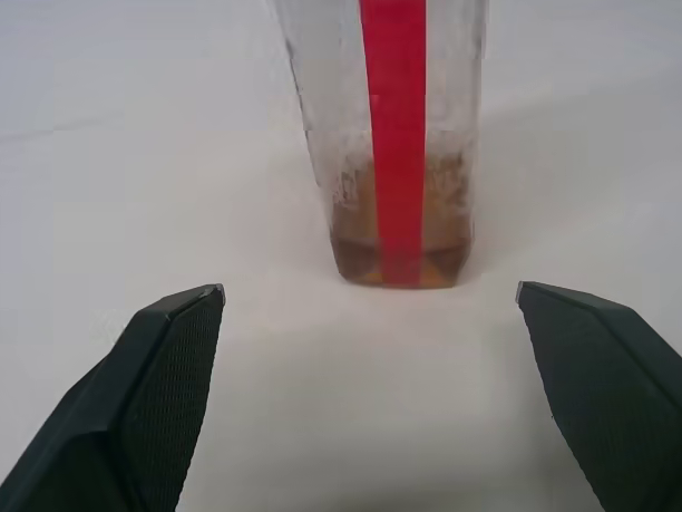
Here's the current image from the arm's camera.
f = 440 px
**Question:** Is it the case that the spot at [182, 369] is closer to the camera than the little amber drink at [400, 262]?
Options: No | Yes
**Answer:** Yes

**Question:** In this picture, how far from the camera is the spot at [413, 165]?
Options: 109 mm | 223 mm | 53 mm | 26 mm
**Answer:** 109 mm

**Question:** I want the one farther from the camera, the spot at [422, 262] or the spot at [163, 365].
Options: the spot at [163, 365] | the spot at [422, 262]
**Answer:** the spot at [422, 262]

**Question:** What is the depth value of the spot at [417, 322]?
Options: 127 mm | 58 mm
**Answer:** 127 mm

